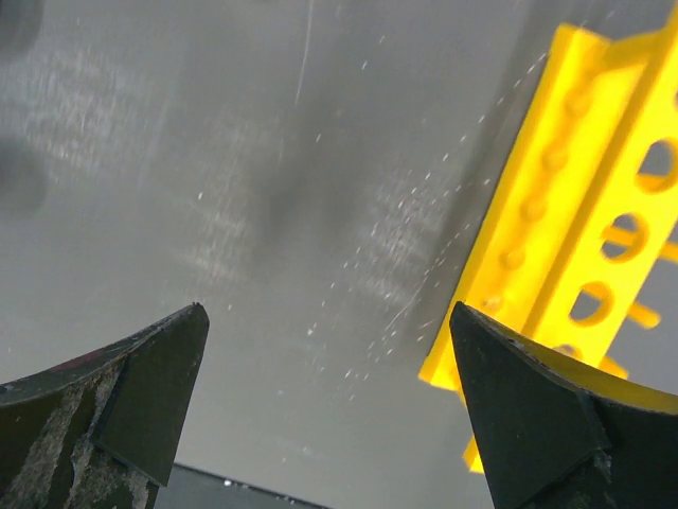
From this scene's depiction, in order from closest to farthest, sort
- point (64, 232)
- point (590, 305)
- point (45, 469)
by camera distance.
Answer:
point (45, 469), point (64, 232), point (590, 305)

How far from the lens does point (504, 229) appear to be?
25.2 centimetres

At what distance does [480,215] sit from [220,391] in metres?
0.210

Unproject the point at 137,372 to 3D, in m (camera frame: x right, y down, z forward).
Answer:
(-0.047, 0.027, 0.096)

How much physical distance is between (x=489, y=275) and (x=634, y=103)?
4.85 inches

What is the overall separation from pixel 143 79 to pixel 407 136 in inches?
6.02

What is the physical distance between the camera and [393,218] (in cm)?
26.1

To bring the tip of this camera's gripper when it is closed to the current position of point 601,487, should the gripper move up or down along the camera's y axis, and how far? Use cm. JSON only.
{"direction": "down", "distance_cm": 1.8}

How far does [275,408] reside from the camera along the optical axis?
293 mm

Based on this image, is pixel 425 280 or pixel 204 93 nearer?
pixel 204 93

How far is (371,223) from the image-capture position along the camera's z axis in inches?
10.26

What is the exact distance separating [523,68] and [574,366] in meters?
0.209

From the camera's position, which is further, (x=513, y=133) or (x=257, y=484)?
(x=257, y=484)

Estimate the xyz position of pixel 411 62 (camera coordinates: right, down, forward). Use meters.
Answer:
(0.042, -0.112, 0.236)

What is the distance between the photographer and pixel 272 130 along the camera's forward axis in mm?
241

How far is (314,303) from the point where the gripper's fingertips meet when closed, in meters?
0.125

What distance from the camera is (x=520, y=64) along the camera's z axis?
240 mm

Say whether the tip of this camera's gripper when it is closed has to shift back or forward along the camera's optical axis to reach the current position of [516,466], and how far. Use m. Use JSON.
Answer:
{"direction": "back", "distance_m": 0.051}

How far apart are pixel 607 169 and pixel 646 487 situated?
0.147 meters

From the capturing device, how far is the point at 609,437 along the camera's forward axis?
0.065 meters

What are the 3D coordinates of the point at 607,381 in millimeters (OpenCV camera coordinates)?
(54, 25, 83)

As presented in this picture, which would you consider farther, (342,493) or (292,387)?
(342,493)

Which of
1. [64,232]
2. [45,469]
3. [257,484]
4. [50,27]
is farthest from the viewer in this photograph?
[257,484]

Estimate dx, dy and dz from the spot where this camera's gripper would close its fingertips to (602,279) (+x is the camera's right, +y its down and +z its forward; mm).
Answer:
(120, -11, 32)

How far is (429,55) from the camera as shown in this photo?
236mm

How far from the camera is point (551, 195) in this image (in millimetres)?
245
